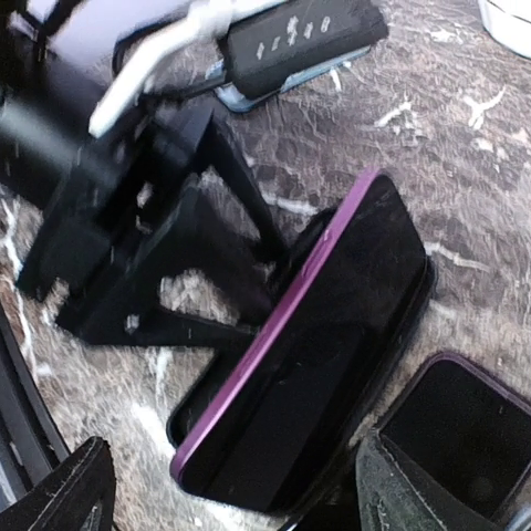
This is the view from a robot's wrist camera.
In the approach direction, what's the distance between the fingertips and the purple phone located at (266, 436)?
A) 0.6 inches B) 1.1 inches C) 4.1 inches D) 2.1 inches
B
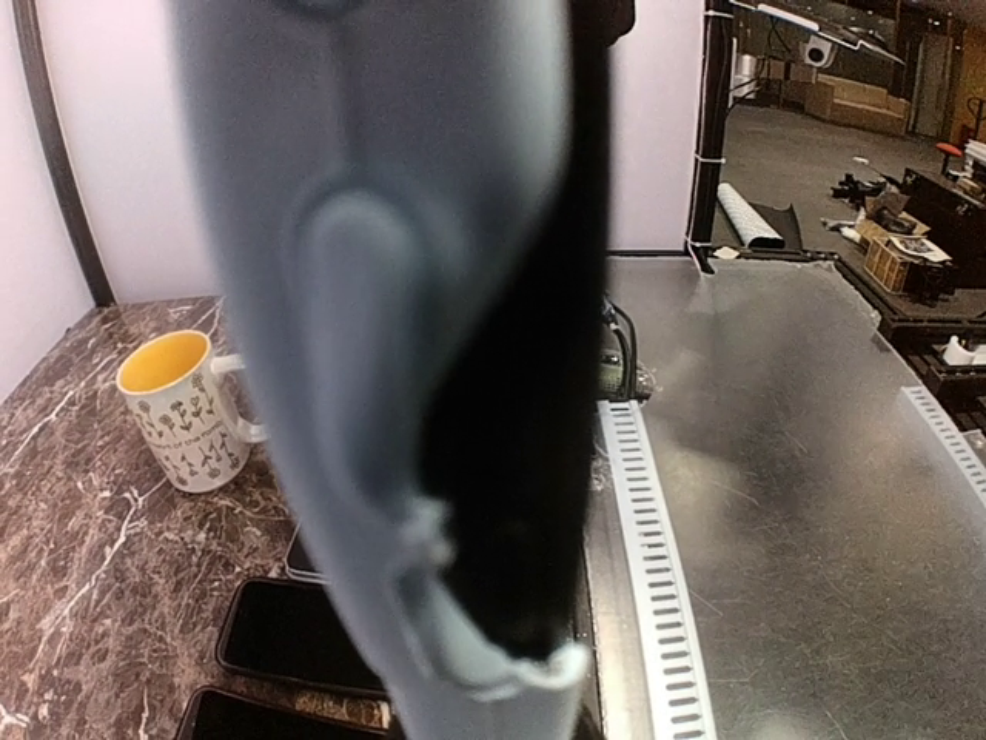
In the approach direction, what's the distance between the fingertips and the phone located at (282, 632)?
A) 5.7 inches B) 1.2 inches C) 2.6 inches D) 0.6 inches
A
